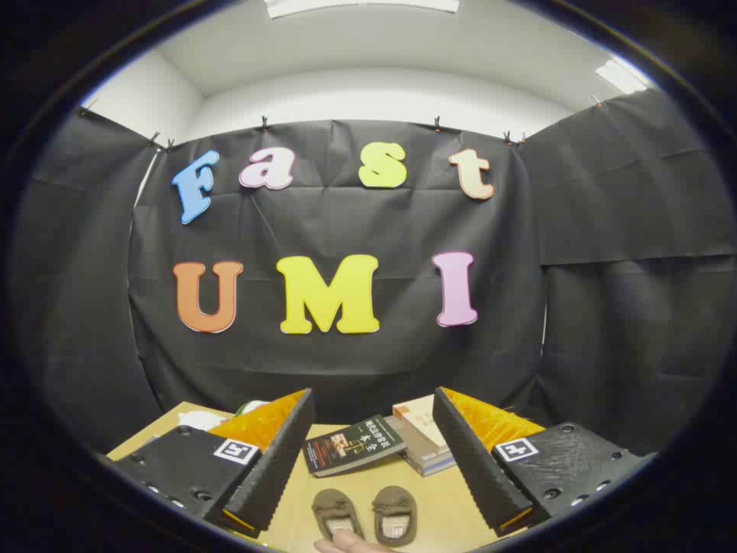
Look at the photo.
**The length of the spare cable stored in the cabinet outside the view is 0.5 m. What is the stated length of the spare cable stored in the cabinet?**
The stated length of the spare cable is 0.5 m.

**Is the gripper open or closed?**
The gripper is open.

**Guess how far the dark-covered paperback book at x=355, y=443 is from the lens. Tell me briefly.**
Around 49.8 cm.

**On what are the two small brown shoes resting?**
The two small brown shoes are resting on a light-coloured tabletop.

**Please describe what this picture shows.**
The picture shows a fisheye view of a gripper above a light-coloured table holding books and a pair of small brown shoes, with colourful letters spelling "Fast UMI" on a black cloth backdrop.

